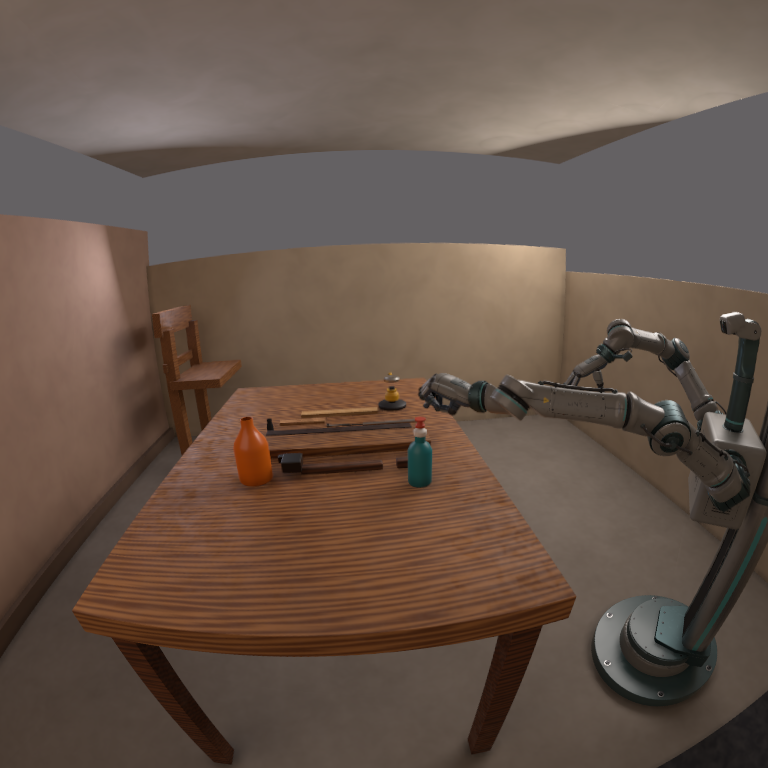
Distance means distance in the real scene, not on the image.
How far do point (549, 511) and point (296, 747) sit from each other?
173.9 cm

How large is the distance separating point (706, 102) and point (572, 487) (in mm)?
2382

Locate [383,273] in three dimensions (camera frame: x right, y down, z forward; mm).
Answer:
(-4, -852, 2979)

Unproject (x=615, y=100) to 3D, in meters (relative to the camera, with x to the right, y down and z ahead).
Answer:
(1.230, -1.506, 1.471)

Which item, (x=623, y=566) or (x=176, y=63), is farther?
(x=623, y=566)

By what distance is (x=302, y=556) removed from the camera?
27.63 inches

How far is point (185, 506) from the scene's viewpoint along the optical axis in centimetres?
85.1

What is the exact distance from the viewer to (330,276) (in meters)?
2.95

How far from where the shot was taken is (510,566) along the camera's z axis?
64.9cm

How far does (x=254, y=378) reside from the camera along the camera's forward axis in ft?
10.20

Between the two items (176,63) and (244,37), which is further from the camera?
(176,63)

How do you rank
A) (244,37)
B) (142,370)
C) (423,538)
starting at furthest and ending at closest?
(142,370) > (244,37) > (423,538)

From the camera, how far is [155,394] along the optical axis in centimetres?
293.1

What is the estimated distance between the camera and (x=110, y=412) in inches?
87.65

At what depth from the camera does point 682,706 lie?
2.438ft

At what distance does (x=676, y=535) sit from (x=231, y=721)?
2.22 metres

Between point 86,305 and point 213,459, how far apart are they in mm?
1751

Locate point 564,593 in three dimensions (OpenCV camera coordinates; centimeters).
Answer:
(30.8, 35.7, 56.3)

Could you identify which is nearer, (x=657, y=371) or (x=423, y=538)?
(x=423, y=538)

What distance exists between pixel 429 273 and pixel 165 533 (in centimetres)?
269.9

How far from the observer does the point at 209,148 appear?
2265 mm

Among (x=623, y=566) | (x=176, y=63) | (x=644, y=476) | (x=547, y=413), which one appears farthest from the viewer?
(x=644, y=476)

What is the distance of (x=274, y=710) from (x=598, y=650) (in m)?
1.15
